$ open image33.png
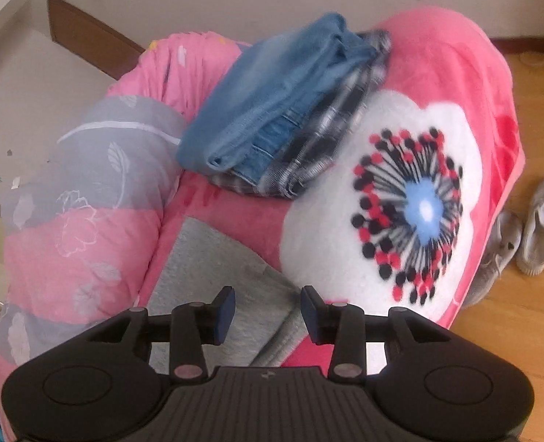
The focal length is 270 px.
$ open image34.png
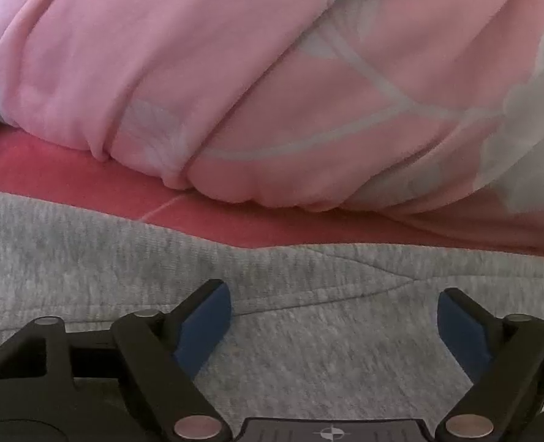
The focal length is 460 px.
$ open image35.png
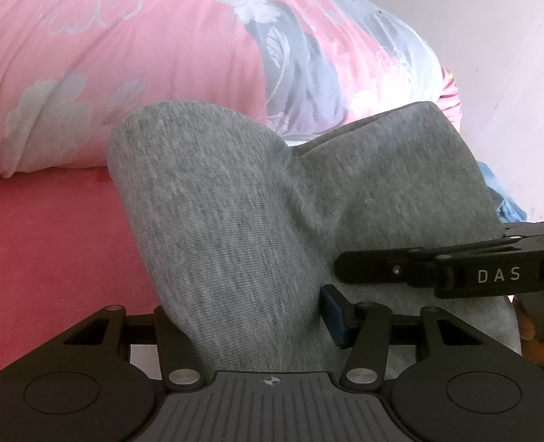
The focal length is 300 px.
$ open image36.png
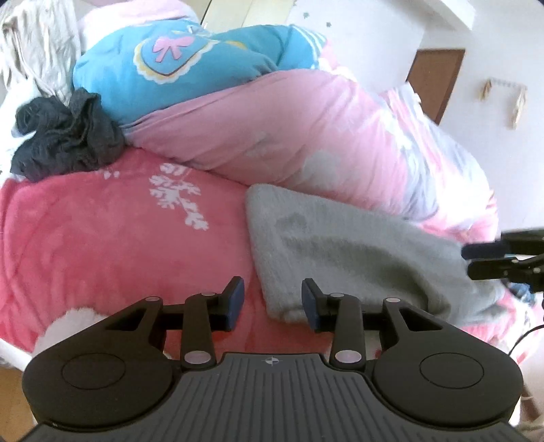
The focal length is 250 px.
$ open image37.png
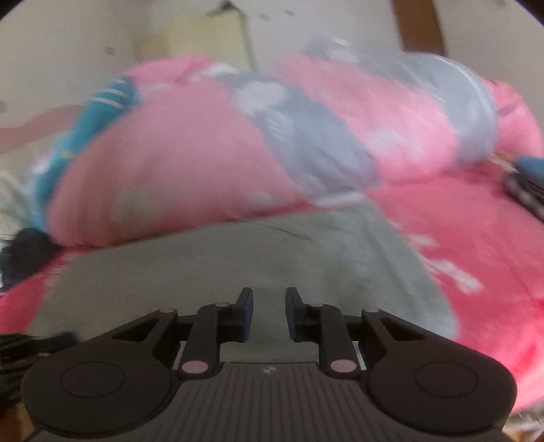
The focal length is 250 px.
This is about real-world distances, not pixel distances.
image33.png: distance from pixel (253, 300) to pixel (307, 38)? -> 27 cm.
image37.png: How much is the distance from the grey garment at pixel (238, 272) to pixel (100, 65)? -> 225 cm.
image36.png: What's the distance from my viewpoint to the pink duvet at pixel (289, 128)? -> 36 cm.
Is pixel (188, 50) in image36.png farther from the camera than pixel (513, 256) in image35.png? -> Yes.
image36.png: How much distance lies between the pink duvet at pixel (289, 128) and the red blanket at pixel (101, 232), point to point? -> 29 cm.
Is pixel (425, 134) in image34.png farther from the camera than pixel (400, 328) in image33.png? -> Yes.
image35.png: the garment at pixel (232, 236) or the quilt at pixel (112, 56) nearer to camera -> The garment.
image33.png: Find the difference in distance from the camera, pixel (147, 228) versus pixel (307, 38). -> 21 cm.
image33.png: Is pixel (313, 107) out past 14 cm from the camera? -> Yes.
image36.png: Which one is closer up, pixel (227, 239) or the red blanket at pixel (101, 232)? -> The red blanket at pixel (101, 232).
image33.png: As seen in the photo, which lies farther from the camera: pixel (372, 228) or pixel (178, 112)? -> Pixel (178, 112).
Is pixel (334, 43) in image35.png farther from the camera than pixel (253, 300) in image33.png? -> Yes.
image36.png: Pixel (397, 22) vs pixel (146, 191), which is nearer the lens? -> Pixel (146, 191).
